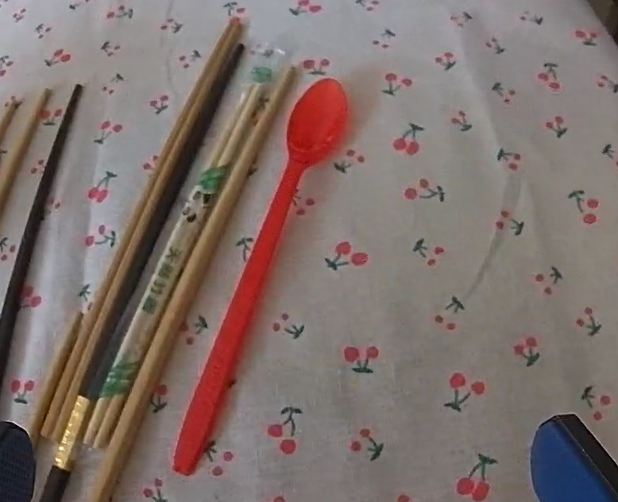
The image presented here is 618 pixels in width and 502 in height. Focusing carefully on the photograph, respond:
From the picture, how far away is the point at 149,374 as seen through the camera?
23.3 centimetres

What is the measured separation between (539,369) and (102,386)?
18.1 centimetres

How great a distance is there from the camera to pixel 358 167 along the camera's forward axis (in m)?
0.270

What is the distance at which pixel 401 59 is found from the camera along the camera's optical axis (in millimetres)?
295

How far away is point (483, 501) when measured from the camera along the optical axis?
200mm

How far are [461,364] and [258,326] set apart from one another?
8.4 cm

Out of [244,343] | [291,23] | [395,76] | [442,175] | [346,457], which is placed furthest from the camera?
[291,23]

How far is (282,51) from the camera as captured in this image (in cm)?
30.5

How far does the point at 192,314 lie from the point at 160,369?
0.028m

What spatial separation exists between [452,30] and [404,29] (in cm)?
2.6

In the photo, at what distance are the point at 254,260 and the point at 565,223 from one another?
0.138 m

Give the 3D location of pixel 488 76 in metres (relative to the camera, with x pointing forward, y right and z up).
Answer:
(0.284, 0.093, 0.089)

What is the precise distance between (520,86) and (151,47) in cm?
20.5

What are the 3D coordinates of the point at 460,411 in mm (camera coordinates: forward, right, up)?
(218, 59, -62)

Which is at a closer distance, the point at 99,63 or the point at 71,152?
the point at 71,152

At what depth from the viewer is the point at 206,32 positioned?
0.317m

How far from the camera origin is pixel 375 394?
22.6 cm

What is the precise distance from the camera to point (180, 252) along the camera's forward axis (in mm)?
257

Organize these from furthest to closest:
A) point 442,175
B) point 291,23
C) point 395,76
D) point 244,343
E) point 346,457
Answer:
1. point 291,23
2. point 395,76
3. point 442,175
4. point 244,343
5. point 346,457

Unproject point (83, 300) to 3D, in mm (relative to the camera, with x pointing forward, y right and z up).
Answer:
(257, -104, -23)

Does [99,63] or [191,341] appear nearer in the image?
[191,341]

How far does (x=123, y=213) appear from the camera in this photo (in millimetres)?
273

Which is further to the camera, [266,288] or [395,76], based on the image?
[395,76]
